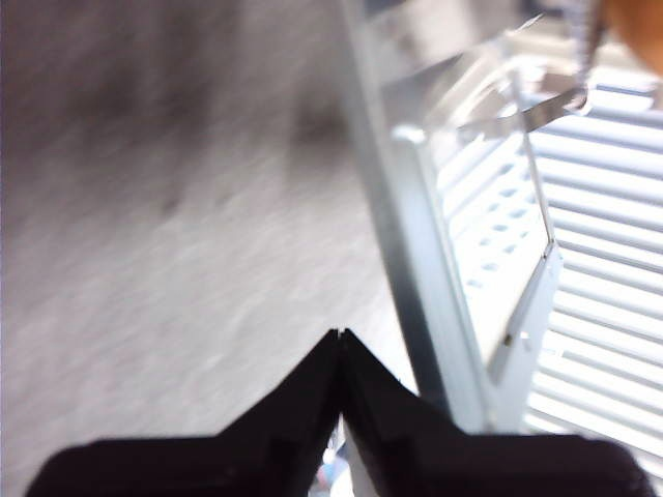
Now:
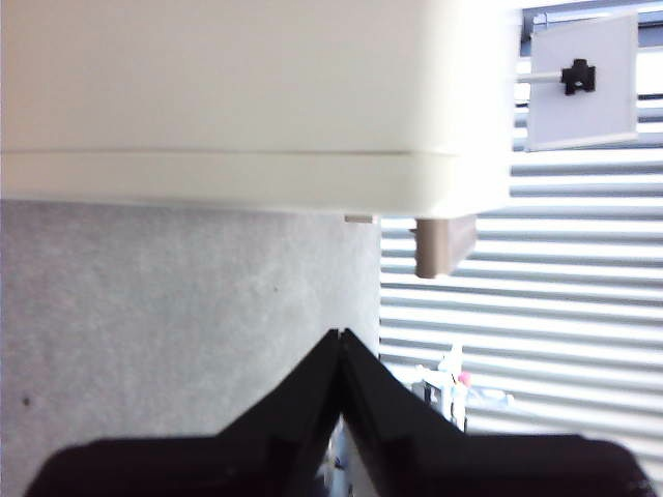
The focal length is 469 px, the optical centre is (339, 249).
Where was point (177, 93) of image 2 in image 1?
out of view
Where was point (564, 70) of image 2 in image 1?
out of view
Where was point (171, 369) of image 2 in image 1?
[336, 206]
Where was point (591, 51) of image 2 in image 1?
out of view
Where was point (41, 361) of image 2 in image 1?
[239, 140]
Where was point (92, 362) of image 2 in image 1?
[281, 165]
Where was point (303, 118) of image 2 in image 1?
out of view
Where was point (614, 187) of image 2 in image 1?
out of view
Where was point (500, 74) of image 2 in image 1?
out of view
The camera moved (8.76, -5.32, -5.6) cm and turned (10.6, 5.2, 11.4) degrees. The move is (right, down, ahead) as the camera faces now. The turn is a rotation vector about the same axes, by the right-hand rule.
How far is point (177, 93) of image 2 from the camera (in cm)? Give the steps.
Same point in image 1: out of view, so can't triangulate
Estimated depth ≈ 10.3 cm
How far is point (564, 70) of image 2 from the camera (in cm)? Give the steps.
Same point in image 1: out of view, so can't triangulate
Estimated depth ≈ 102.2 cm
